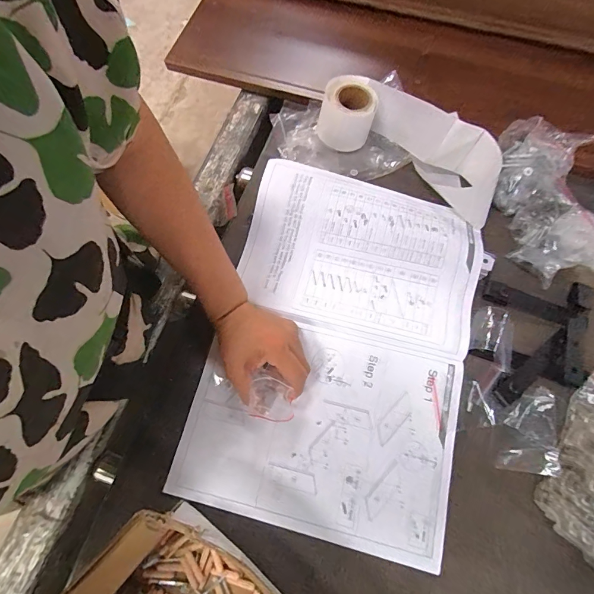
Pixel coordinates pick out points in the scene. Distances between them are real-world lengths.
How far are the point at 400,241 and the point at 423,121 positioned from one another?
16.9 cm

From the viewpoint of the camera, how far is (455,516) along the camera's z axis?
1.210 feet

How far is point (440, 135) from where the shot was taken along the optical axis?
1.526 feet

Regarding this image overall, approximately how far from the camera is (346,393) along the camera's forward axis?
40.0 centimetres

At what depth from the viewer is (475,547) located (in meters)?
0.359

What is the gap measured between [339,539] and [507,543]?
6.63 inches

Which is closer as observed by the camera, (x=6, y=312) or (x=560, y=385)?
(x=6, y=312)

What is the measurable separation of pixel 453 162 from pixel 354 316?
0.830 feet

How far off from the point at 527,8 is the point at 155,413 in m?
0.886

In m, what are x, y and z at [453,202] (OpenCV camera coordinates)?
(0.205, -0.125, 0.471)

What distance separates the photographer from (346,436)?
0.386 m

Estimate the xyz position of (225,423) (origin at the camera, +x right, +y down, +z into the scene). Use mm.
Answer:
(-78, 137, 390)

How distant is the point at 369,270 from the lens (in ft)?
1.456

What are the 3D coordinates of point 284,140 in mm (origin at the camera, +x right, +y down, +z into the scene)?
(-18, -222, 508)

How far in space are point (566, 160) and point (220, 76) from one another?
0.493m

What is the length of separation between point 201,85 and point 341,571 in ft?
6.137

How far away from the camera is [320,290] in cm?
43.4

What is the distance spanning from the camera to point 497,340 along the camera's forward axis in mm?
416

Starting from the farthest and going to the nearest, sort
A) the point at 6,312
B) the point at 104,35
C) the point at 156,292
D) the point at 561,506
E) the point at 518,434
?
the point at 156,292
the point at 518,434
the point at 561,506
the point at 104,35
the point at 6,312

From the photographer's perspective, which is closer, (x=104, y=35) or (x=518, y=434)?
(x=104, y=35)

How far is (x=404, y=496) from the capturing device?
1.208ft

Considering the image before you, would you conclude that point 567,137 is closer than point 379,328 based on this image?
No

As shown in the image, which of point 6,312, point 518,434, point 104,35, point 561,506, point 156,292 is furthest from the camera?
point 156,292
